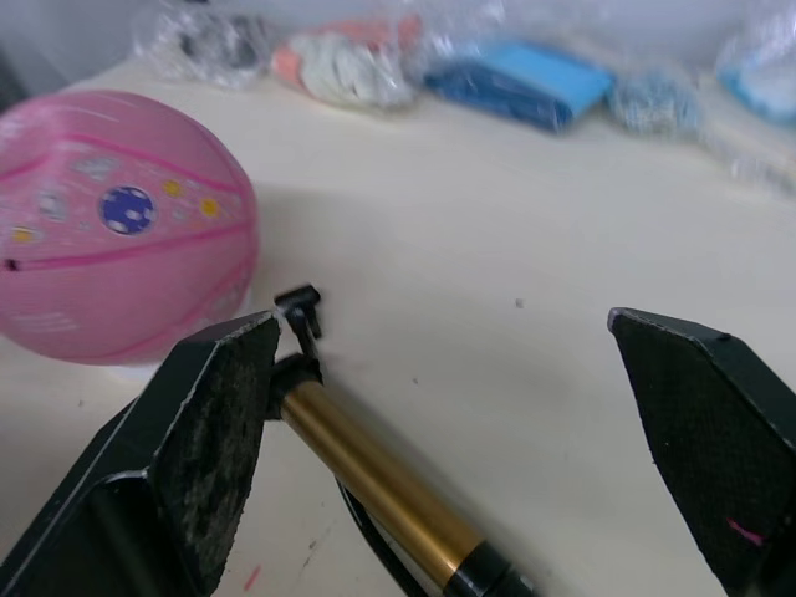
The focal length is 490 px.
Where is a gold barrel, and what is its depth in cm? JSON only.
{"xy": [435, 535], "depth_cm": 22.0}
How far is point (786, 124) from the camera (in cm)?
47.1
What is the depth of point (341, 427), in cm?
26.5
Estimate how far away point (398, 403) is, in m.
0.31
